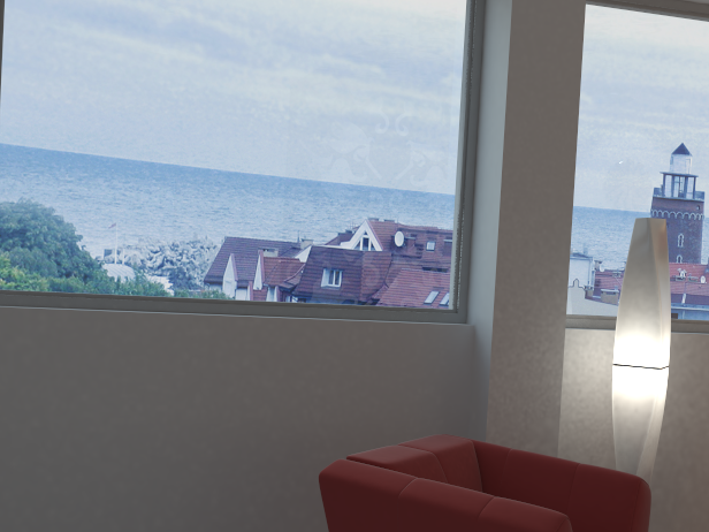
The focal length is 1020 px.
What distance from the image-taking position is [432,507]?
3.50 m

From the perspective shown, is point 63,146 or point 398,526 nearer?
point 398,526

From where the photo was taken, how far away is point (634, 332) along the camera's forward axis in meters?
5.00

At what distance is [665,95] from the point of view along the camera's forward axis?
565cm

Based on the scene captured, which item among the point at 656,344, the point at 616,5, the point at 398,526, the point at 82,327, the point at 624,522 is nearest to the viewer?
the point at 398,526

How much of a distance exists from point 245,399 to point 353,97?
158cm

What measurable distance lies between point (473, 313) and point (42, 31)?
2470 mm

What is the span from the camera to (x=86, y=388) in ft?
15.0

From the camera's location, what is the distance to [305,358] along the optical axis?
4892mm

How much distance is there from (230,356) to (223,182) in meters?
0.83

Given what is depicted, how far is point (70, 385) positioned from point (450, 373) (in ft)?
6.09

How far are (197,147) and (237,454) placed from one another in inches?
57.6

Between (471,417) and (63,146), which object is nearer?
(63,146)

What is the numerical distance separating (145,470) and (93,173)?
1.39 meters

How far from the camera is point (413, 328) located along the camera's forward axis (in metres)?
5.07

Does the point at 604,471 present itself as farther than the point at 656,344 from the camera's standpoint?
No

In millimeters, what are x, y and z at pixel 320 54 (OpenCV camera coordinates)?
(-167, -1032, 5025)

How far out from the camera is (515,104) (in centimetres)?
500

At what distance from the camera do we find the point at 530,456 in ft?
14.3

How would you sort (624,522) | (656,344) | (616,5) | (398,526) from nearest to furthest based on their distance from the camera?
(398,526), (624,522), (656,344), (616,5)

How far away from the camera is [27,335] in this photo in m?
4.48

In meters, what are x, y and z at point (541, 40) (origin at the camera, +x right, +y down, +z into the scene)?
(0.91, -1.09, 5.04)

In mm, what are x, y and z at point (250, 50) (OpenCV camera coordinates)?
(-500, -1033, 4915)
